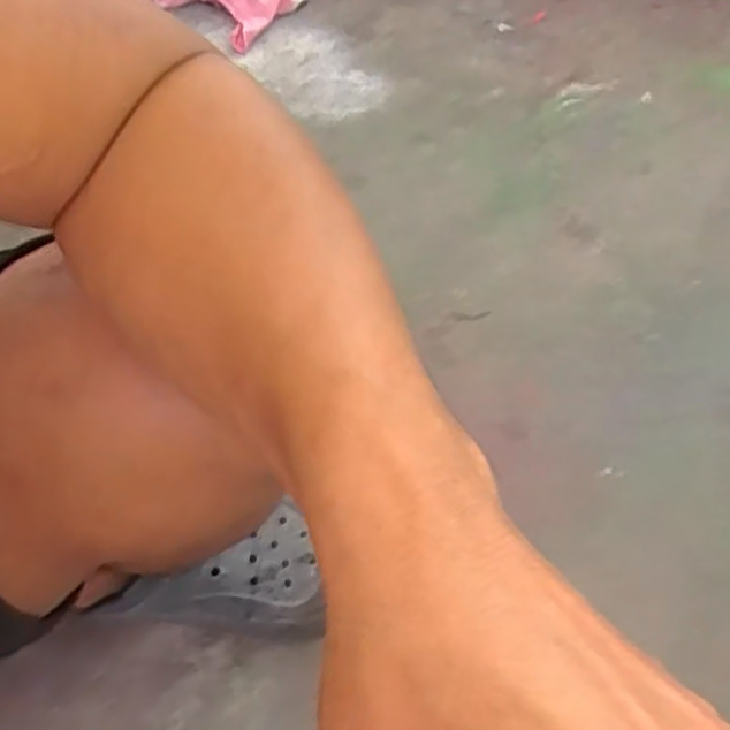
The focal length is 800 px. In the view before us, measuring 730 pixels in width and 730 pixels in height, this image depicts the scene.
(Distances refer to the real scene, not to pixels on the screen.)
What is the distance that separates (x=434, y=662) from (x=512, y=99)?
0.92m

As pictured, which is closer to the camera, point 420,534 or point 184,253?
point 420,534

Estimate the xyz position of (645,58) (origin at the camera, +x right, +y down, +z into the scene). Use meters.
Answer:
(0.366, -0.401, 1.010)

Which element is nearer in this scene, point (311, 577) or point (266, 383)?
point (266, 383)

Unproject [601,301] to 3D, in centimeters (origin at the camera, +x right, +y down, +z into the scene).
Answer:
(24.1, -6.5, 80.3)

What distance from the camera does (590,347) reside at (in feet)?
2.56

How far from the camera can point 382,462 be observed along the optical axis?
0.20 m

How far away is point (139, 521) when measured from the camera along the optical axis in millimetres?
351

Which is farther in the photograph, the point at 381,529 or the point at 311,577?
the point at 311,577

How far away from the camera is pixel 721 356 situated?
0.77 meters

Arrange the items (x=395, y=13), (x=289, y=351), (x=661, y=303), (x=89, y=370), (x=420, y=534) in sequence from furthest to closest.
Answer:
(x=395, y=13) → (x=661, y=303) → (x=89, y=370) → (x=289, y=351) → (x=420, y=534)

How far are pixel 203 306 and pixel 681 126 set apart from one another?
2.802 ft

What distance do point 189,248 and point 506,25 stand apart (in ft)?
3.09

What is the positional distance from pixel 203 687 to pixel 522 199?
581 mm

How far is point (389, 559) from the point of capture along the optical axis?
0.598 feet

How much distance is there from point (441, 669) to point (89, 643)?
564 mm

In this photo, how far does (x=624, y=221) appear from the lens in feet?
2.84

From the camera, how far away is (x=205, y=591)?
0.60 metres

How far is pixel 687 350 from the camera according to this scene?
0.77 metres

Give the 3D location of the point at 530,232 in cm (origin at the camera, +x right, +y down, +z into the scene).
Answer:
(17.9, -14.4, 85.6)

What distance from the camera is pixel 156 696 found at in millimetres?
637

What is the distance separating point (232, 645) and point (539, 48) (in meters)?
0.82

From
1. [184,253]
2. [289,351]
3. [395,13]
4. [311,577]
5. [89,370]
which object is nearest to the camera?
[289,351]
